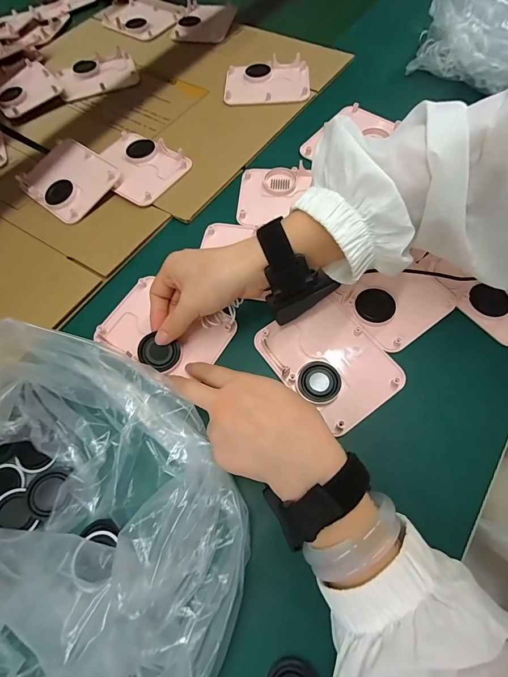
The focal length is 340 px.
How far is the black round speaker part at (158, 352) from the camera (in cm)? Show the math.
Edges: (138, 344), (179, 359)
Actual size: about 4.2 cm
Size in the image = sqrt((179 - 138)^2 + (359 - 344)^2) = 44 px
Depth = focal length * actual size / size in the image = 340 * 4.2 / 44 = 32.5 cm
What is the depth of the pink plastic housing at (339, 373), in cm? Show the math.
Edges: (271, 322), (357, 424)
Actual size: about 12.9 cm
Size in the image = sqrt((357 - 271)^2 + (424 - 322)^2) = 133 px
Depth = focal length * actual size / size in the image = 340 * 12.9 / 133 = 33.0 cm
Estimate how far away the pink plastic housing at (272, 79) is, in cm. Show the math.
Edges: (224, 83), (309, 77)
Actual size: about 12.8 cm
Size in the image = sqrt((309 - 224)^2 + (83 - 77)^2) = 85 px
Depth = focal length * actual size / size in the image = 340 * 12.8 / 85 = 51.2 cm
